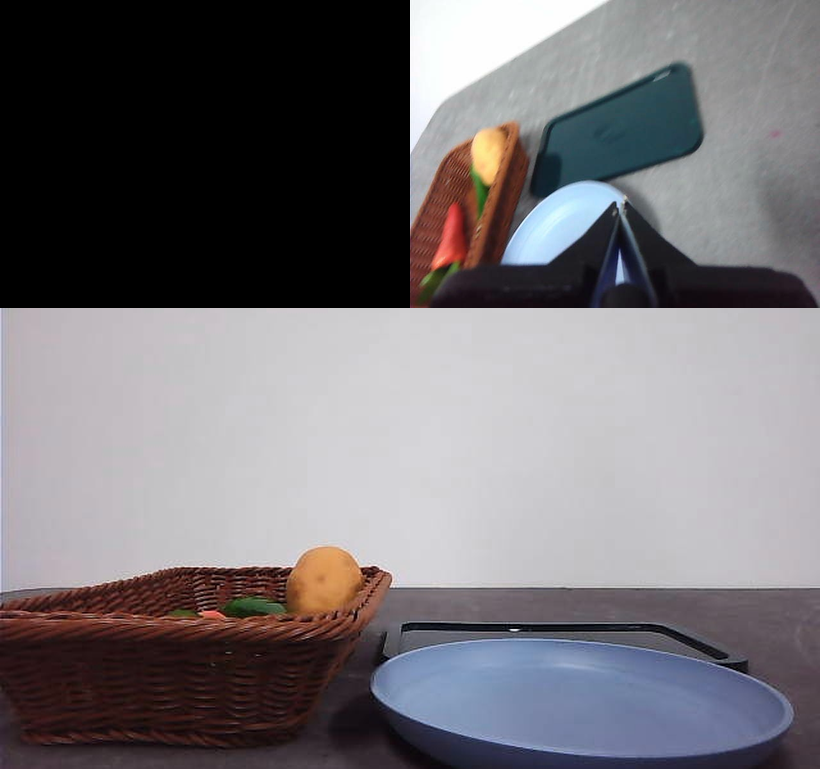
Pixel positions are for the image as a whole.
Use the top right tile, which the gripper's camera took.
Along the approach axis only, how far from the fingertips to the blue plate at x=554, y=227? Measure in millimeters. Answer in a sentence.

In the pointing direction, the distance still to close between the jaws and the blue plate at x=554, y=227 is 210 millimeters.

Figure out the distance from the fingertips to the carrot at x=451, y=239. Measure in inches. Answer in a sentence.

The carrot at x=451, y=239 sits 16.0 inches from the gripper's fingertips.

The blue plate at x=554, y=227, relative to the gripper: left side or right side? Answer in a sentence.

To reach the blue plate at x=554, y=227, the hand has to go left.

